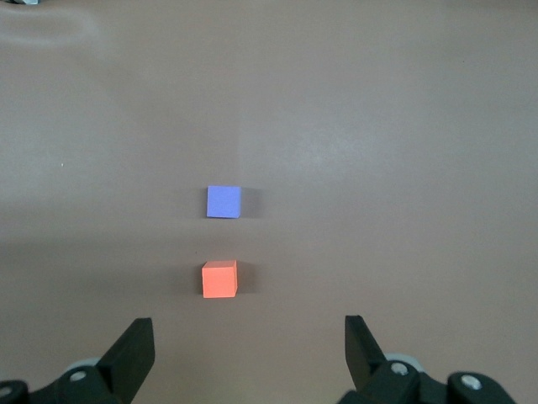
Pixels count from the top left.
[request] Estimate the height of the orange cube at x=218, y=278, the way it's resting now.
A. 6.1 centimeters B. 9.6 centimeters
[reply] A.
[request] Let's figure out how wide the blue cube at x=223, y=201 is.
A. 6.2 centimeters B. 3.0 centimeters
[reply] A.
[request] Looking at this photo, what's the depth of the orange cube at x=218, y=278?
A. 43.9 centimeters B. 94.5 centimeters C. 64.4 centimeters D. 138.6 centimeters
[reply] C.
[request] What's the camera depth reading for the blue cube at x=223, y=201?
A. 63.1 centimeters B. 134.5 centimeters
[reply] A.
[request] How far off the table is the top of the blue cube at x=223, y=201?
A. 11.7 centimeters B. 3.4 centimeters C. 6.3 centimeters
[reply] C.
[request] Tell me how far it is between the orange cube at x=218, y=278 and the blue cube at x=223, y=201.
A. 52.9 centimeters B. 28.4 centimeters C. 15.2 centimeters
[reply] C.
